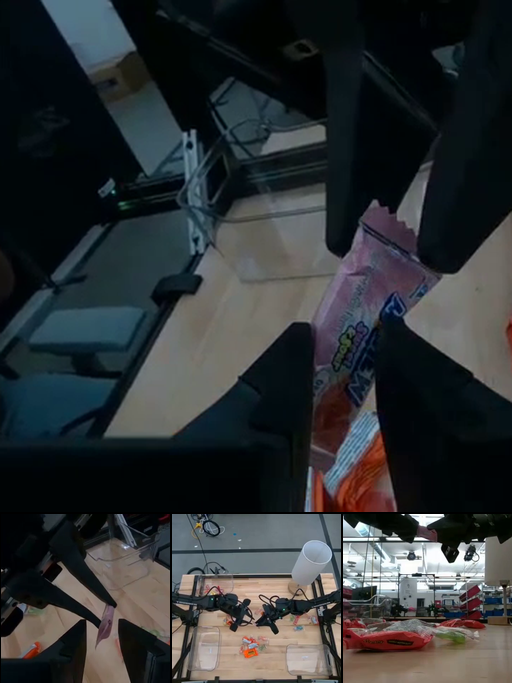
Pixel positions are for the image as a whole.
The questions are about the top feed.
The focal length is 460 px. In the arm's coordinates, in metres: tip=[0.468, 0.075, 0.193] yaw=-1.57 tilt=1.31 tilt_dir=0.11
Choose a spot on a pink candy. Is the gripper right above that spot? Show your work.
Pink candy: at (362, 320)
Spot straight below the gripper: (331, 337)
Offset right in the picture ≈ 0.008 m
Offset up in the picture ≈ 0.002 m
Picture right, in the arm's axes = (cos(yaw), sin(yaw)) = (cos(-1.57), sin(-1.57)) = (0.001, -1.000)
Picture up, in the arm's axes = (-sin(yaw), cos(yaw)) = (1.000, 0.001)
Move = offset right × picture right + offset up × picture up = 0.008 × (0.001, -1.000) + 0.002 × (1.000, 0.001) = (0.002, -0.008) m
Goal = tip + move = (0.468, 0.075) + (0.002, -0.008) = (0.470, 0.067) m
Distance to move = √(0.002² + (-0.008)²) = 0.008 m
Lined up (within 0.02 m)? 0.008 < 0.02, so yes
